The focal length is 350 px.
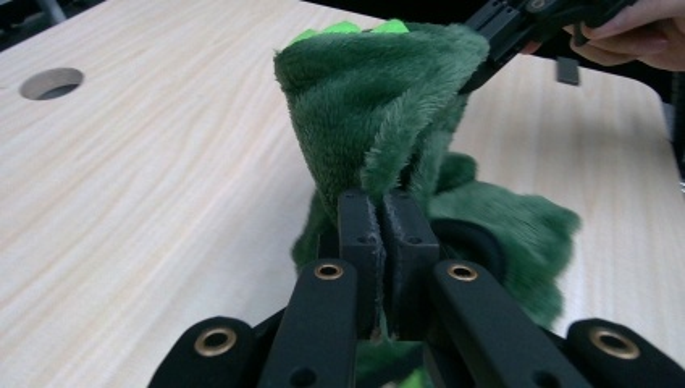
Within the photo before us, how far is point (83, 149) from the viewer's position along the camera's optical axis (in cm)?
26.3

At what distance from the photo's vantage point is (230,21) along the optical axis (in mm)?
391

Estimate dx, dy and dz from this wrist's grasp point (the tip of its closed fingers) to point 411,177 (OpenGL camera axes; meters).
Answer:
(0.016, 0.014, -0.017)

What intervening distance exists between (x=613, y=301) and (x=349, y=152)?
7.65 inches

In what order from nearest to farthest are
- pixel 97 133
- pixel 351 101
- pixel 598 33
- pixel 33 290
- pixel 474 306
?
pixel 474 306
pixel 351 101
pixel 598 33
pixel 33 290
pixel 97 133

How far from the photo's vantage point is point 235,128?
28.3cm

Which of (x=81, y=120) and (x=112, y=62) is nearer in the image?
(x=81, y=120)

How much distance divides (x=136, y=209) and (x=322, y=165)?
0.167 m

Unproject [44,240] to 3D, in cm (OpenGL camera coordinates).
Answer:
(-18.4, -2.8, -21.5)

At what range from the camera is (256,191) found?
0.244m

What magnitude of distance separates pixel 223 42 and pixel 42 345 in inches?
11.80

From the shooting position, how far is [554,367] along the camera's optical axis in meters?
0.049

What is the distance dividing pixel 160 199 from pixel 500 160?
0.251 meters

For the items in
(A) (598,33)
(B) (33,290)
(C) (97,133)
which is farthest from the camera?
(C) (97,133)

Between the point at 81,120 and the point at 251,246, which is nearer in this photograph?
the point at 251,246

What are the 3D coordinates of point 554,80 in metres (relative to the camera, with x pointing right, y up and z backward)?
(0.210, 0.113, -0.345)

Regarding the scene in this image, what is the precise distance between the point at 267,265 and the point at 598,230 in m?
0.221

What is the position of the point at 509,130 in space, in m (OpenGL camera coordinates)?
(0.142, 0.054, -0.297)

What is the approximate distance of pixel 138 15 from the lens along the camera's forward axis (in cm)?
39.2

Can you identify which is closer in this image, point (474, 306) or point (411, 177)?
point (474, 306)

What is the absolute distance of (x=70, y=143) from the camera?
0.877ft

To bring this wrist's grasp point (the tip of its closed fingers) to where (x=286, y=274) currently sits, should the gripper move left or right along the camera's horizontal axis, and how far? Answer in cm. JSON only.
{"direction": "left", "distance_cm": 4.3}

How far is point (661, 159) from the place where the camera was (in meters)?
0.282

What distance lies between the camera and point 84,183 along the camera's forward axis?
0.797 ft

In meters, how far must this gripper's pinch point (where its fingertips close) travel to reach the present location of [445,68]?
0.063

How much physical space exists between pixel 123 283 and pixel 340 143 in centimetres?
16.3

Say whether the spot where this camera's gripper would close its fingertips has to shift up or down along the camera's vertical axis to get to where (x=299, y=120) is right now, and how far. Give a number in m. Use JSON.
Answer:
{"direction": "up", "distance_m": 0.034}
